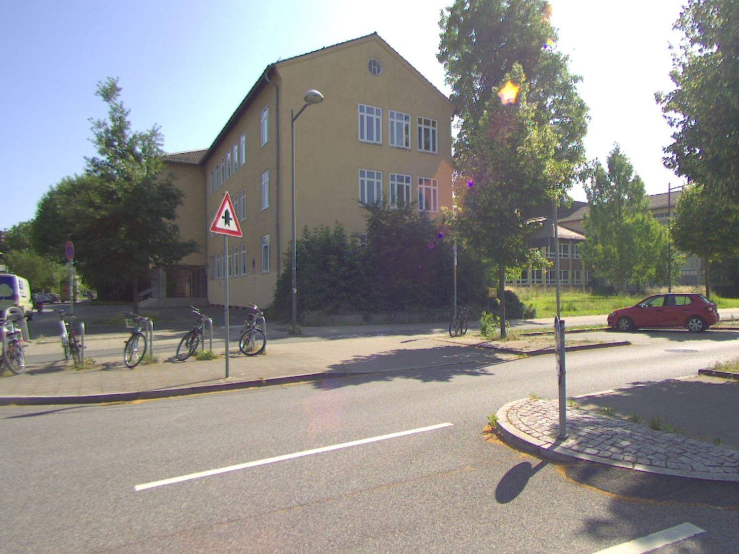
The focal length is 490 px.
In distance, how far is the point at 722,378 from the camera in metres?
6.99

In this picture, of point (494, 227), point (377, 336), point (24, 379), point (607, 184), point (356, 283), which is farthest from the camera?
point (607, 184)

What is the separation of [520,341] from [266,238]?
1867 centimetres

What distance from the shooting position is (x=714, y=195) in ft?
26.5

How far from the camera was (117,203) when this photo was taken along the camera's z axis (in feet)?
70.6

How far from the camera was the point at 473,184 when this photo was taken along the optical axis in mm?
12989

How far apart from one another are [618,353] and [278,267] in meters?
18.8

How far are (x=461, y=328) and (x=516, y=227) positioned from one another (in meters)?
4.41

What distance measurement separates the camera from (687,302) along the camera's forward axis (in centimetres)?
1733

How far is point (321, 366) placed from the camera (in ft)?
30.5

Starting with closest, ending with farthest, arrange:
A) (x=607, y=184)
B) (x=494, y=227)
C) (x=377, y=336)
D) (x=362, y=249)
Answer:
(x=494, y=227), (x=377, y=336), (x=362, y=249), (x=607, y=184)

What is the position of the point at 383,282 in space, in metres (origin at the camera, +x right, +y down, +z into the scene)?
(0.65, 0.24, 21.67)

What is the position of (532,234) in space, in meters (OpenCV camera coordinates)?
(4.55, -1.14, 13.21)

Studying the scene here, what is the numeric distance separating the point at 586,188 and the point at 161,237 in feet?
125

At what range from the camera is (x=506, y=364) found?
30.2 feet

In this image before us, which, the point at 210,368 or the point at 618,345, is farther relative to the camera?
the point at 618,345

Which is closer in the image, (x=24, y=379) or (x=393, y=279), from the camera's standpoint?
(x=24, y=379)

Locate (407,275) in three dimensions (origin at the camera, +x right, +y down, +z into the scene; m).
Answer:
(1.72, -0.07, 21.58)

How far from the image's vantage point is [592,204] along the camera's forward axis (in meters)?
45.1

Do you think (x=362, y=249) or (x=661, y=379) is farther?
(x=362, y=249)

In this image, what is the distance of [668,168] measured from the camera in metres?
8.89

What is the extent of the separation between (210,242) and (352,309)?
2632 cm

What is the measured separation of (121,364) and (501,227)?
31.5ft
